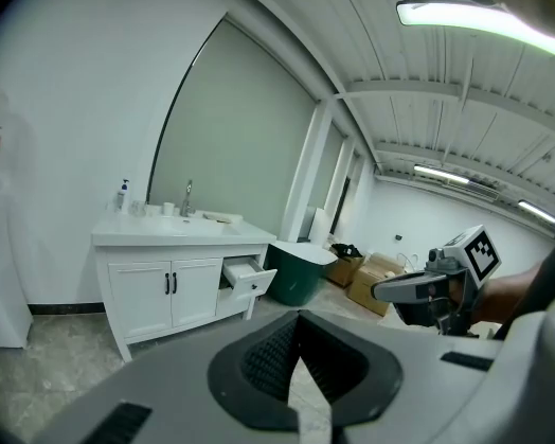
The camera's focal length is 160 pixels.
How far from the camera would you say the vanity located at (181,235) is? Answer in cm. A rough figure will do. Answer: approx. 69 cm
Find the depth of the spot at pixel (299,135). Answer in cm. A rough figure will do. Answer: approx. 196 cm
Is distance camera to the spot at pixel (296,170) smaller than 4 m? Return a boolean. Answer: true
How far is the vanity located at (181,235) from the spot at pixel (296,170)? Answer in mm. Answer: approx. 1748 mm
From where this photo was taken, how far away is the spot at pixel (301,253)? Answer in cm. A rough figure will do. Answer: approx. 187 cm
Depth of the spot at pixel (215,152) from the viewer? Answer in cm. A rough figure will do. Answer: approx. 130 cm
